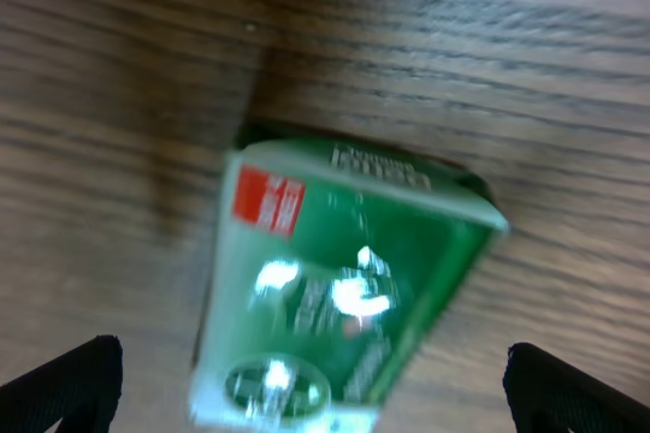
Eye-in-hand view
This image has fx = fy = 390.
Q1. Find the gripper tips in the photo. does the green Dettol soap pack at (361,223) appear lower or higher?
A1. higher

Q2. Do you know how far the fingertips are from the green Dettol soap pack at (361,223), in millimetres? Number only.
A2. 41

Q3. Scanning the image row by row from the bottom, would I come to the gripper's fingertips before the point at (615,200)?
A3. yes

